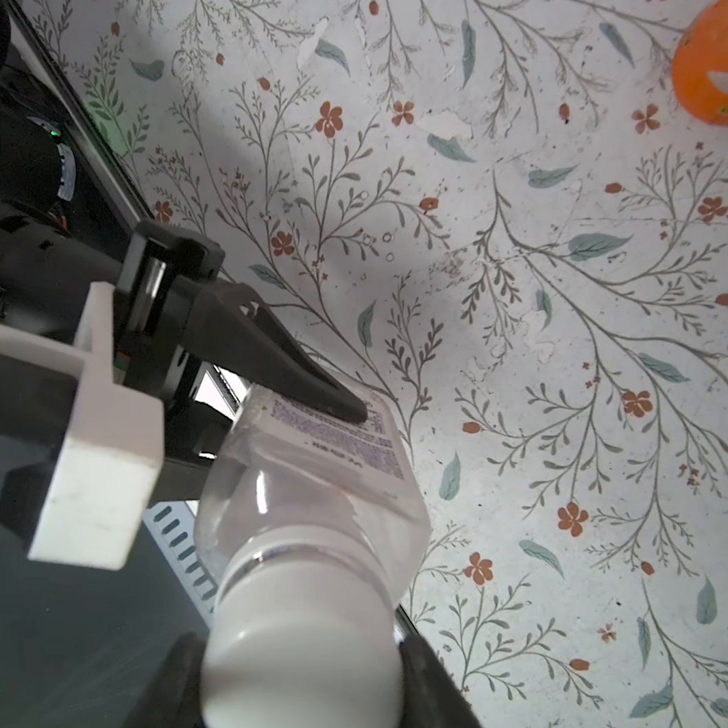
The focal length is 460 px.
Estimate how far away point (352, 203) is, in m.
0.297
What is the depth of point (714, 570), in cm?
26.5
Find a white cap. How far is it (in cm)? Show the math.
Position in the image: (301, 661)
Opposite edges: (202, 670), (400, 670)
Size in the image = 400 - 202 = 198 px
Actual size ~ 3.5 cm
Depth = focal length * actual size / size in the image = 460 * 3.5 / 198 = 8.1 cm
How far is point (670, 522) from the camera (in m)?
0.268
